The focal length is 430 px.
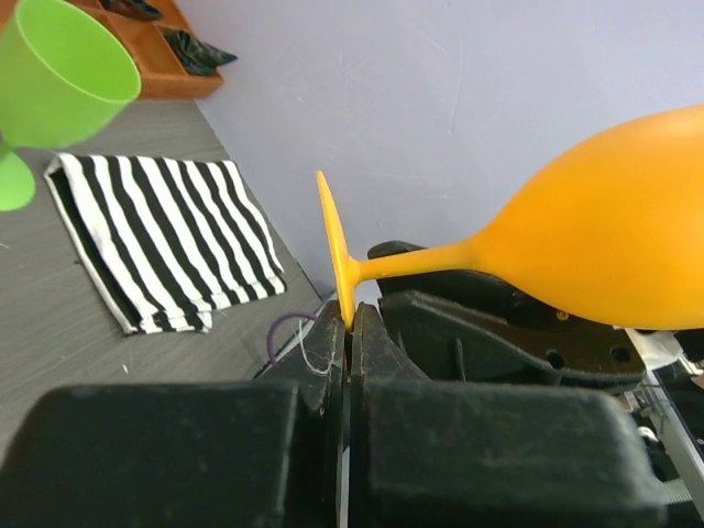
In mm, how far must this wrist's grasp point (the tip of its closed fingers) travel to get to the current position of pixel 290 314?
492

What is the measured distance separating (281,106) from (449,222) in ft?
1.083

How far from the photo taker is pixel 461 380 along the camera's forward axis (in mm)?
171

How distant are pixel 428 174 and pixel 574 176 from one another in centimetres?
55.8

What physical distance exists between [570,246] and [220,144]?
0.650 metres

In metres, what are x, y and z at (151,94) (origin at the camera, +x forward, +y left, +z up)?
(0.574, 0.270, 0.231)

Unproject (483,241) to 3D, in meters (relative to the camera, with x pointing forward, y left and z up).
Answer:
(0.142, -0.043, 0.008)

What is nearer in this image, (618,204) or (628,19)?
(618,204)

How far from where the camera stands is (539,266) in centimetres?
12.9

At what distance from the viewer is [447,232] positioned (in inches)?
27.19

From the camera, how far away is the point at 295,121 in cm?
69.8

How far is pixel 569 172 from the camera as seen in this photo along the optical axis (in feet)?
0.415

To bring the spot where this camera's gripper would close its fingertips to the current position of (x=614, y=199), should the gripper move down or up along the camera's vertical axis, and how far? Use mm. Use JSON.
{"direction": "up", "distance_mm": 35}

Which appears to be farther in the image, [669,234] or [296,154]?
[296,154]

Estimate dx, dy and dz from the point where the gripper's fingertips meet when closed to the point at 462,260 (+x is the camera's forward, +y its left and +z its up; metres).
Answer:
(-0.003, -0.040, 0.019)

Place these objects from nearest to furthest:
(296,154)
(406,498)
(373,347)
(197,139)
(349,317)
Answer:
(406,498)
(373,347)
(349,317)
(197,139)
(296,154)

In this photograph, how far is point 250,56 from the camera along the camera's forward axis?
68.3 cm

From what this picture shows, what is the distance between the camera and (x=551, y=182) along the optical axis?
130 mm

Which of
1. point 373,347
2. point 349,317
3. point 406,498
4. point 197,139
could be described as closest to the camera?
point 406,498

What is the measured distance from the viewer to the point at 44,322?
0.355 metres

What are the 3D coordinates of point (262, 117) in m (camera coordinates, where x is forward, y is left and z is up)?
(0.711, 0.148, 0.246)

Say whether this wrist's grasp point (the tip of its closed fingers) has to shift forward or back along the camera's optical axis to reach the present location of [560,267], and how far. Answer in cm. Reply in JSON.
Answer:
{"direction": "back", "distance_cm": 2.3}

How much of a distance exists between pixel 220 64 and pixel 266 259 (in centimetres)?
30.9

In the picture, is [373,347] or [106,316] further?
[106,316]

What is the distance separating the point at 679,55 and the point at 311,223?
0.558 meters

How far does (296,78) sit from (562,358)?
2.055ft

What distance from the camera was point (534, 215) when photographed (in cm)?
13.0
